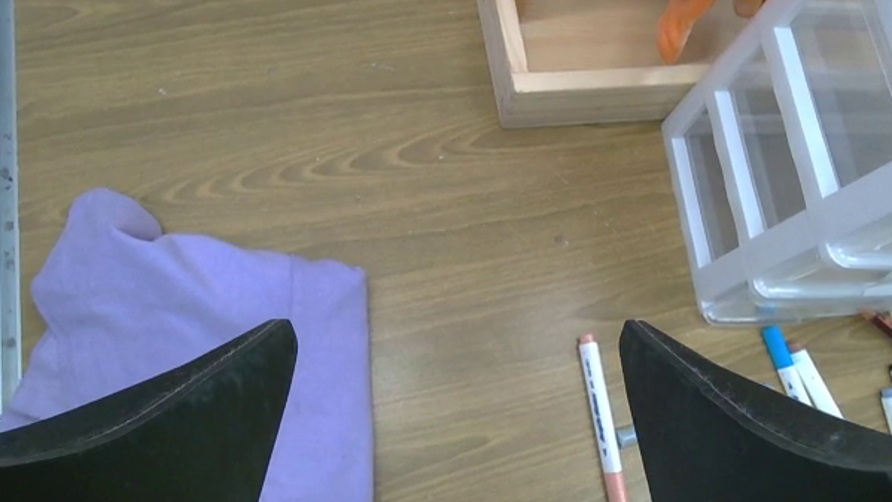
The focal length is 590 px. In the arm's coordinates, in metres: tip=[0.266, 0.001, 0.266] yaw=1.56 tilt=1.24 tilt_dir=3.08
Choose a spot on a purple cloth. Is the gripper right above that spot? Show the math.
Purple cloth: at (182, 303)
Where the gripper would land: (415, 421)
Offset right in the image ≈ -0.141 m
Offset up in the image ≈ 0.060 m
Image right, in the arm's axes = (cos(yaw), sin(yaw)) = (cos(1.56), sin(1.56)) = (0.011, 1.000)
Image up, in the arm's axes = (-sin(yaw), cos(yaw)) = (-1.000, 0.011)
Move = offset right · image right + offset up · image up = -0.141 · (0.011, 1.000) + 0.060 · (-1.000, 0.011) = (-0.062, -0.140) m
Goal = tip + move = (0.266, 0.001) + (-0.062, -0.140) = (0.204, -0.139) m
Distance to move = √((-0.062)² + (-0.140)²) = 0.153 m
Lined up (within 0.02 m)? 0.153 ≥ 0.02, so no
